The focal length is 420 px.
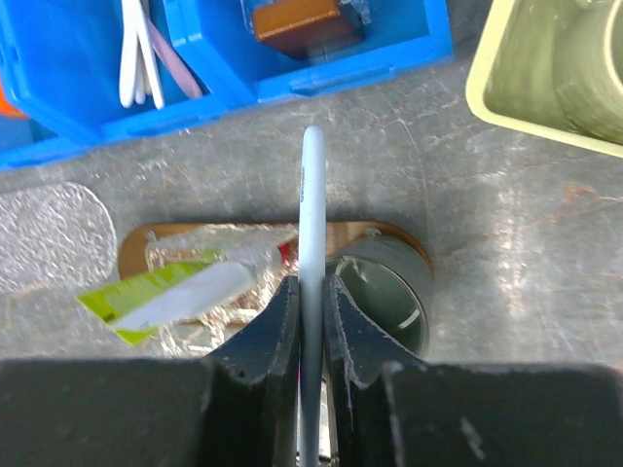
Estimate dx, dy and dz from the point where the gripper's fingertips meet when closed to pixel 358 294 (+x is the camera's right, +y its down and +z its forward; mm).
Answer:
(37, 32, 188)

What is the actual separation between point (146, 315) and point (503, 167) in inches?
10.48

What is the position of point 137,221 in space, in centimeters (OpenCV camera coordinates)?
(-18.2, -1.3, 44.2)

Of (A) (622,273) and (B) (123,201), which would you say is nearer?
(A) (622,273)

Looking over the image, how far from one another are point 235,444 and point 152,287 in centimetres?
24.9

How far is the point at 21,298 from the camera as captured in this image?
1.731 feet

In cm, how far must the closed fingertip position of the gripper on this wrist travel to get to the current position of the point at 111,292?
16.0

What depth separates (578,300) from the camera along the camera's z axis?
0.315m

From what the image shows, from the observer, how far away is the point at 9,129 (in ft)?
1.460

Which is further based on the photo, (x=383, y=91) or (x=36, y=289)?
(x=36, y=289)

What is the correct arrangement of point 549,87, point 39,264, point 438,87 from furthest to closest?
point 39,264 → point 438,87 → point 549,87

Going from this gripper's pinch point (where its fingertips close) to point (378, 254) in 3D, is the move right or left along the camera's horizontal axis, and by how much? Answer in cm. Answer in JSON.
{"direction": "right", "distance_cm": 4.1}

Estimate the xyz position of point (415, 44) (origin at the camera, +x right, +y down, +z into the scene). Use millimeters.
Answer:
(66, -121, 267)

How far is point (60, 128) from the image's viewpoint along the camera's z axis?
0.347 metres

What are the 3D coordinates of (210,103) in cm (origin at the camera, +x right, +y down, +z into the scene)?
(-7.7, -9.9, 32.1)

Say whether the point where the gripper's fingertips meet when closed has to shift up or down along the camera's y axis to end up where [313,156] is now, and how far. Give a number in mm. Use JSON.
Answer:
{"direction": "up", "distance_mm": 42}

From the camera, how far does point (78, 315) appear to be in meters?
0.501

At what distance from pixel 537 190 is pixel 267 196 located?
22.2 cm

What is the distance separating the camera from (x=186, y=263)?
29.0cm

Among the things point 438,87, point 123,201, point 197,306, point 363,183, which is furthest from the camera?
point 123,201

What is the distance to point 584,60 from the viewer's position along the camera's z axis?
0.748ft

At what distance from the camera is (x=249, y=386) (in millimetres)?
41

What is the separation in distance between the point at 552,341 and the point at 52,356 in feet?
1.899

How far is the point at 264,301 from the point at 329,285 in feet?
0.538

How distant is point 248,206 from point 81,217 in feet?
0.684

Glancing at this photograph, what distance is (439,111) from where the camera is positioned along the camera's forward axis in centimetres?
32.1

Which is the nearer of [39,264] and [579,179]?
[579,179]
